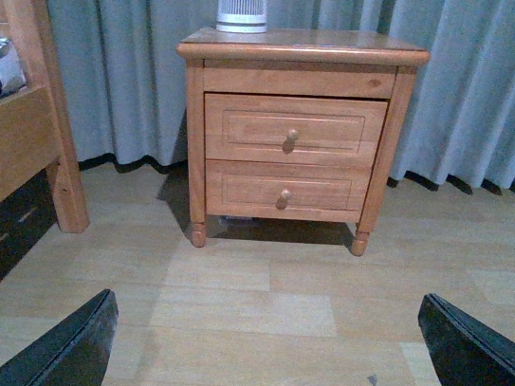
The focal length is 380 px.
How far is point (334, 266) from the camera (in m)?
0.944
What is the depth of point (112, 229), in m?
1.060
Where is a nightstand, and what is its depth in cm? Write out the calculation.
Position in the image: (302, 81)
Opposite edges: (186, 134), (396, 146)
Apparent size = sqrt((396 - 186)^2 + (146 - 134)^2) = 210 px
Actual size ≈ 44.6 cm
Depth = focal length * actual size / apparent size = 380 * 44.6 / 210 = 80.7 cm
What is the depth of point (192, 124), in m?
0.803
